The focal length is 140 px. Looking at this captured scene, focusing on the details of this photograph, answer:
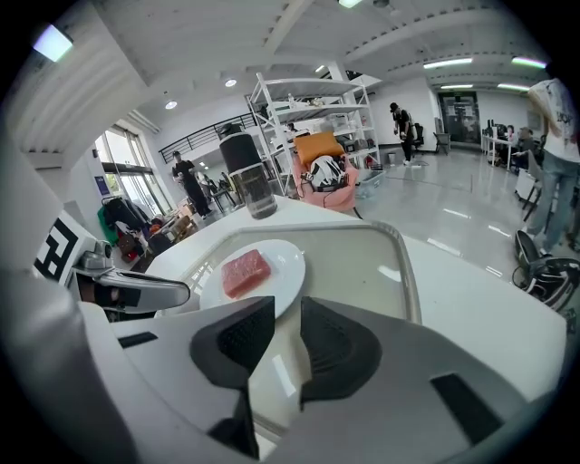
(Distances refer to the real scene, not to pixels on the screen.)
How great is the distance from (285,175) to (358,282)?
224.3 centimetres

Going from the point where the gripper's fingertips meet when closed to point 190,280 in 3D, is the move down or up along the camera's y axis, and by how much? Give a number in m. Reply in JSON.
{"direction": "down", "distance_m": 0.048}

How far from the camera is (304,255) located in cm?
19.4

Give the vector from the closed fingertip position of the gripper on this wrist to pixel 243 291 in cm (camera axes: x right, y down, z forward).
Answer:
(-4.8, 2.1, 4.5)

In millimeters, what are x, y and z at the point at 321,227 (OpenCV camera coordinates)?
(57, -5, 240)

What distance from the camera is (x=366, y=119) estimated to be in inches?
82.29

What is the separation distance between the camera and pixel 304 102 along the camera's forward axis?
4.889ft

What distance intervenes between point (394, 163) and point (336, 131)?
2488 mm

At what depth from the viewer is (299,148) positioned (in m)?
1.433

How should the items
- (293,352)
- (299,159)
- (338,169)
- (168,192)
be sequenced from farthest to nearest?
(168,192) → (299,159) → (338,169) → (293,352)

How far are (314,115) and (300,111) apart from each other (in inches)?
20.60

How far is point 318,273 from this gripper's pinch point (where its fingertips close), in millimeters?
67

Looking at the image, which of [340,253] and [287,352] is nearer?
[287,352]

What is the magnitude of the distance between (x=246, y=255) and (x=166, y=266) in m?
0.360

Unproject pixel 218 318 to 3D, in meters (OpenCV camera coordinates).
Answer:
(-0.038, 0.048, 0.061)

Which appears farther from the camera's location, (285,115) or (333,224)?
(285,115)

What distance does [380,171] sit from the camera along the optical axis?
203.5cm

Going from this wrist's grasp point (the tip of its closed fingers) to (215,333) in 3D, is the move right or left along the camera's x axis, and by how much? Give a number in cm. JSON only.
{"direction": "left", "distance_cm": 2.8}

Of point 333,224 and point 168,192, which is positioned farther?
point 168,192

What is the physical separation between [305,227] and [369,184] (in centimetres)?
203.0

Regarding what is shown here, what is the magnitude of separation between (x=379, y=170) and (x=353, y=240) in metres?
2.676

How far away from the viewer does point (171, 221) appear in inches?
89.43

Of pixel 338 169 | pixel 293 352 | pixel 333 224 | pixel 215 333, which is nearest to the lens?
pixel 215 333

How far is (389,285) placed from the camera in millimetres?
112

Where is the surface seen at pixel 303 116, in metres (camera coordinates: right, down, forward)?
(0.211, -1.708, 1.707)

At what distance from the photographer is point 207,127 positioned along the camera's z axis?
437.2 cm

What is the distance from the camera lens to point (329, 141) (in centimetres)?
137.9
